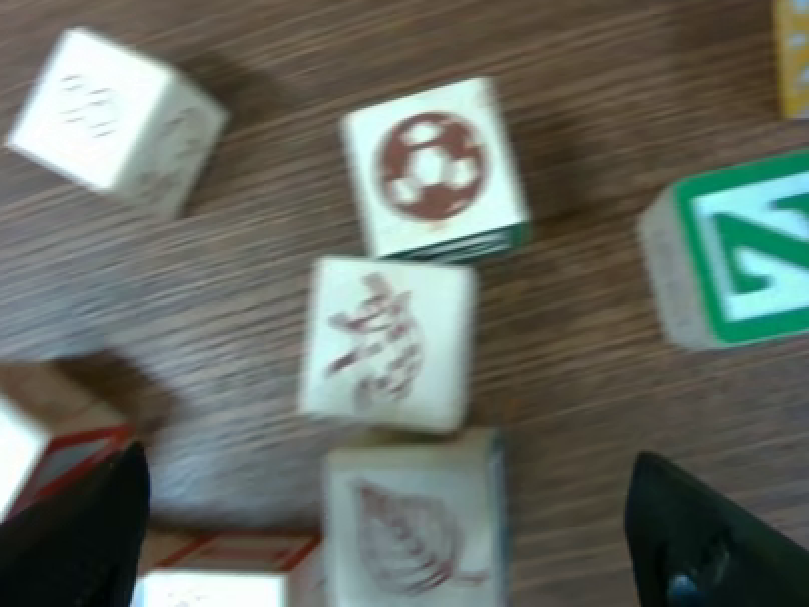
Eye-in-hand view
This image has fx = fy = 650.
If a flashlight at the small pale cube at pixel x=429, y=155 were aimed straight at the pale wooden cube at pixel x=119, y=127, which way across the photo would its beam point, left or right? left
Seen from behind a backlit sign showing this photo, does the small pale cube at pixel x=429, y=155 appear to the right or left of the pale wooden cube at pixel x=119, y=127? left
